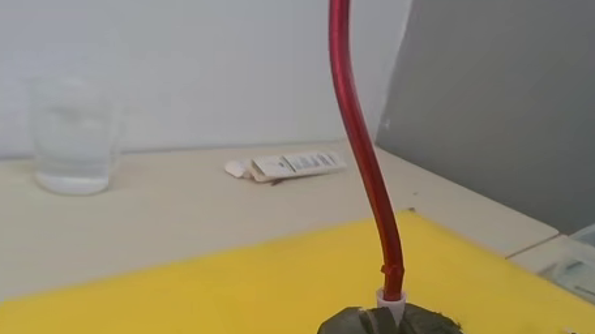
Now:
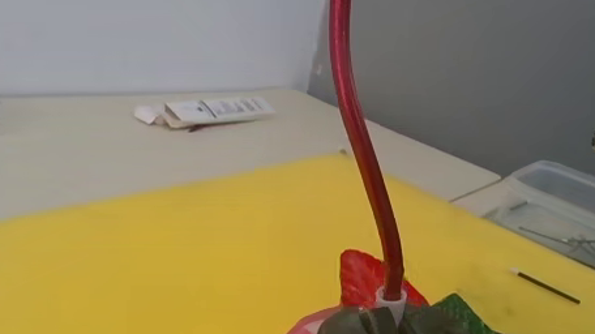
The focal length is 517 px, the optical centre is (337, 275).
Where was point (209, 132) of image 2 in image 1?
[288, 185]
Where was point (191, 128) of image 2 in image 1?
[273, 182]
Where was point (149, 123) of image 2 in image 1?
[238, 177]
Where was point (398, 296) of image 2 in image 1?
on the gripper
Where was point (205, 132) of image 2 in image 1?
[285, 185]
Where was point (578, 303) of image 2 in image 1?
out of view
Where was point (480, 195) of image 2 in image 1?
[536, 251]
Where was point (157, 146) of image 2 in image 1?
[245, 200]
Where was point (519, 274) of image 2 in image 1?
out of view
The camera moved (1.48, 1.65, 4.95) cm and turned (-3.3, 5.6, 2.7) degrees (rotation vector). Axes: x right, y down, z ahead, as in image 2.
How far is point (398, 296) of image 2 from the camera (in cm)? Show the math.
In image 1: it moves with the camera, so can't triangulate
Depth by eye ~ 9.5 cm
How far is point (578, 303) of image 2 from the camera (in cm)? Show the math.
In image 1: out of view, so can't triangulate
Depth by eye ~ 37.4 cm
